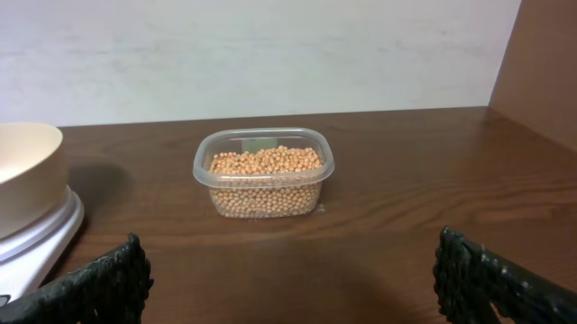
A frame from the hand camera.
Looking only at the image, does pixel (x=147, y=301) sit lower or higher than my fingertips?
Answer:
In the image, pixel (x=147, y=301) appears lower than the fingertips.
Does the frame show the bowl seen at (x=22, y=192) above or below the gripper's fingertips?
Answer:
In the frame, the bowl seen at (x=22, y=192) is above the gripper's fingertips.
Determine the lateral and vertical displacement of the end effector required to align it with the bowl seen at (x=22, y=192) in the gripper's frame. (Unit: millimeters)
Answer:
The sideways and vertical offset from the gripper's axis to the bowl seen at (x=22, y=192) is 235 millimeters left and 61 millimeters down.
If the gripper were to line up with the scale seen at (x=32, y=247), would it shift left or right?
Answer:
My answer: left.
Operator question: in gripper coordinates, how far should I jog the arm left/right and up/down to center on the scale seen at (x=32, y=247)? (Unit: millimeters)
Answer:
The in-plane displacement from the gripper axis to the scale seen at (x=32, y=247) amounts to 247 millimeters left and 124 millimeters down.
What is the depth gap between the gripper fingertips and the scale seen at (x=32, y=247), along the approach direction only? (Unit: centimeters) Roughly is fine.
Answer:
15 centimeters along the approach axis.
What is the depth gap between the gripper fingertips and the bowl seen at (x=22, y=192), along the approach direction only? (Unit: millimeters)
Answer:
Looks like 149 millimeters.
